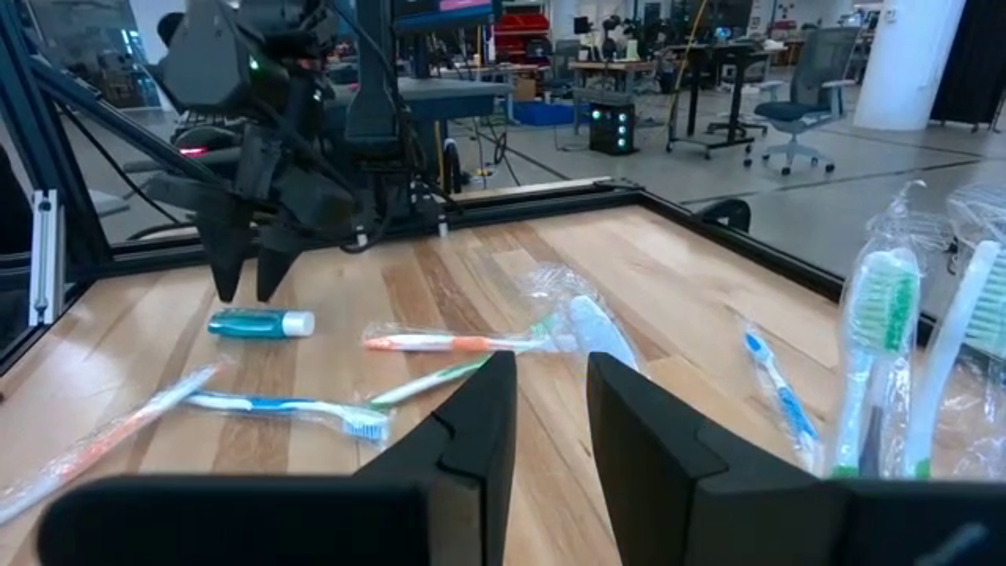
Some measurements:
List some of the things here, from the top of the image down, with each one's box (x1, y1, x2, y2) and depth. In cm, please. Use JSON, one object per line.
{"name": "gray office chair", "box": [754, 28, 860, 176], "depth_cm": 397.8}
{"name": "gray office chair", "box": [542, 39, 580, 97], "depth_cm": 584.7}
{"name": "black standing desk", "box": [666, 46, 769, 159], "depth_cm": 472.9}
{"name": "blue storage bin", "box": [514, 101, 589, 126], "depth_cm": 607.8}
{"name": "black computer tower", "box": [589, 104, 635, 156], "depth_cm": 497.2}
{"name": "clear plastic wrapper", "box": [824, 181, 949, 478], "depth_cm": 14.5}
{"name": "wrapped green toothbrush", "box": [830, 247, 921, 478], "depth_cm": 14.5}
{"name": "teal toothpaste tube", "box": [207, 308, 314, 340], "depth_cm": 45.4}
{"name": "clear plastic wrapper", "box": [742, 321, 824, 475], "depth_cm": 32.1}
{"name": "blue toothbrush", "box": [745, 330, 819, 472], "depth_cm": 32.4}
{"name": "clear plastic wrapper", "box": [0, 362, 233, 525], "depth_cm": 31.3}
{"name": "clear plastic wrapper", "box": [185, 391, 393, 450], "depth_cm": 33.4}

